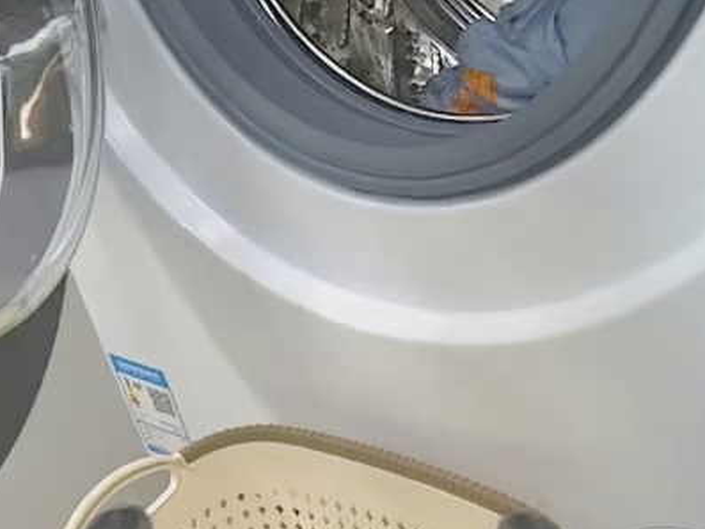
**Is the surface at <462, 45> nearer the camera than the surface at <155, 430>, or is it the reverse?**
The surface at <462, 45> is closest.

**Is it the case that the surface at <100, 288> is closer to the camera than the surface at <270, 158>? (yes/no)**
no

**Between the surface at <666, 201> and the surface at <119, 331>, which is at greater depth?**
Looks like the surface at <119, 331>.

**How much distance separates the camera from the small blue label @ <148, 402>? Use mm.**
About 677 millimeters.

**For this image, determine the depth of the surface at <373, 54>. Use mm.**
657 millimeters.

